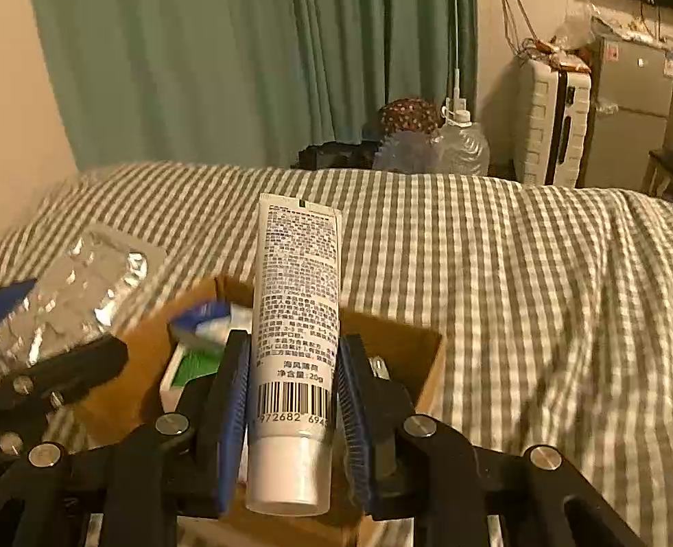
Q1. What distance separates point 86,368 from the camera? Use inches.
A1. 4.9 in or so.

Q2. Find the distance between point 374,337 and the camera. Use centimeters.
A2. About 32.4 cm from the camera.

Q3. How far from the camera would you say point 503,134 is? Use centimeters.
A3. I'd say 198.1 cm.

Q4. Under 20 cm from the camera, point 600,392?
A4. no

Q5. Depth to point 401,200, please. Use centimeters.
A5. It's about 54.9 cm away.

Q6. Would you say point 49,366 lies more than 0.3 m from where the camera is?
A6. no

